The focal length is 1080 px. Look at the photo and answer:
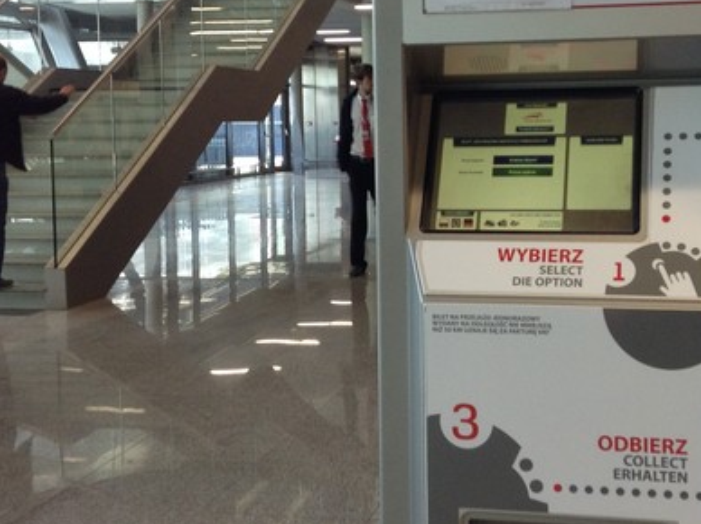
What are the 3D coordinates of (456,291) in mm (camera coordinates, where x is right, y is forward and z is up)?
(206, 2096, -57)

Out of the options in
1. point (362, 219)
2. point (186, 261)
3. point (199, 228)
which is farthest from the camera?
point (199, 228)

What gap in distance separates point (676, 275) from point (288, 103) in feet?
94.3

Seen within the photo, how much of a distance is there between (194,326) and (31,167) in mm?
2687

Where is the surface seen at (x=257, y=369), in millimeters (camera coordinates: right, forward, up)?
(-488, 5822, -566)

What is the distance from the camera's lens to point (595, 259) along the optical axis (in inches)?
80.2

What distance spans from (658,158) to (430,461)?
747 millimetres

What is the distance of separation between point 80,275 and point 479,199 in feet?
20.5

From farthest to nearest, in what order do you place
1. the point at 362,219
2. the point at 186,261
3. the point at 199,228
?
the point at 199,228, the point at 186,261, the point at 362,219

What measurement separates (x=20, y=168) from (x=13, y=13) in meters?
3.02

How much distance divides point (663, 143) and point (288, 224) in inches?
457

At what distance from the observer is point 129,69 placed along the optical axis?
9.52m

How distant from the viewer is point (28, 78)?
35.6 feet

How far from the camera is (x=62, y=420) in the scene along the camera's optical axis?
16.4ft

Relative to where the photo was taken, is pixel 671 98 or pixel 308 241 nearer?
pixel 671 98

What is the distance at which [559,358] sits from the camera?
2054mm

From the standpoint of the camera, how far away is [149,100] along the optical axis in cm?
945

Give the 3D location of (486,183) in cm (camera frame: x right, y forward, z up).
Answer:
(28, 217, 16)

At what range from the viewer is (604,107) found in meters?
2.13

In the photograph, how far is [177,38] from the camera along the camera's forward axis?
10.2 m

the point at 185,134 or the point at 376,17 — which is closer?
the point at 376,17

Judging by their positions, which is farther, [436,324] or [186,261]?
[186,261]

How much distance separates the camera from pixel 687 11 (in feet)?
6.42
